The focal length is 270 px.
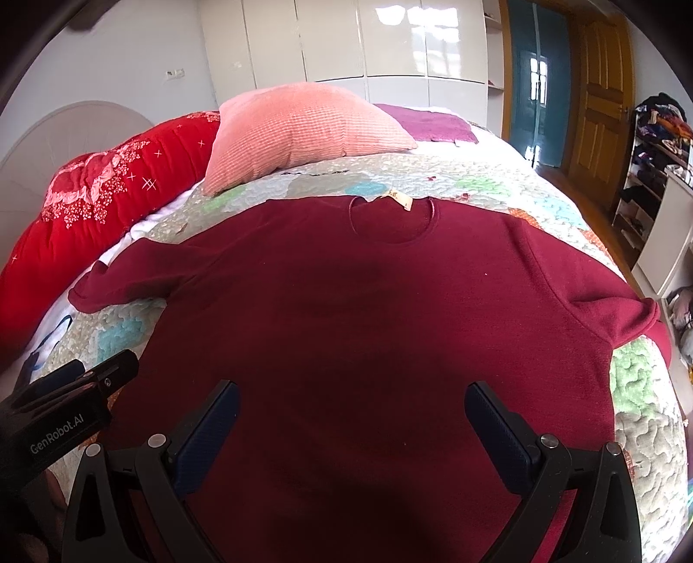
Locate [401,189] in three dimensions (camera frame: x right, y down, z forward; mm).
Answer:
(75, -166, 342)

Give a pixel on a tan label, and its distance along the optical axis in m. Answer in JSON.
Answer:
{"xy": [401, 201], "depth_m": 0.288}

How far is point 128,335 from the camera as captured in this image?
21.4 cm

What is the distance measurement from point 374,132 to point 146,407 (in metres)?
0.53

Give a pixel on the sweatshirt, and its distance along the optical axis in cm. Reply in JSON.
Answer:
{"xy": [368, 312], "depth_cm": 18.9}

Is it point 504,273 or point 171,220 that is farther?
point 171,220

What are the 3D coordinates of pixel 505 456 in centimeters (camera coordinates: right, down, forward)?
(5.4, 5.1, 6.9)

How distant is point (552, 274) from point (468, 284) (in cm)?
8.8

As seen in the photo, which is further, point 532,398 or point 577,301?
point 577,301

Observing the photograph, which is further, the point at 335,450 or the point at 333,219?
the point at 333,219

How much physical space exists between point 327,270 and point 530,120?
3128 millimetres

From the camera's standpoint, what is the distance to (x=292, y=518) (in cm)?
10.0

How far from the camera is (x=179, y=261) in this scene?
246mm

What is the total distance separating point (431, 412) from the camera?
0.436 ft

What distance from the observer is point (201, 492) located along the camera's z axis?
0.11m

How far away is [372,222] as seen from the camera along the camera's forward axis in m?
0.27

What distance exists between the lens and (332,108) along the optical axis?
1.282 feet

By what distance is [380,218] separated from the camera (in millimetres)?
274

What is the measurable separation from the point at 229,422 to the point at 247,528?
0.216 ft

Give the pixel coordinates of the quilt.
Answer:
(641, 390)
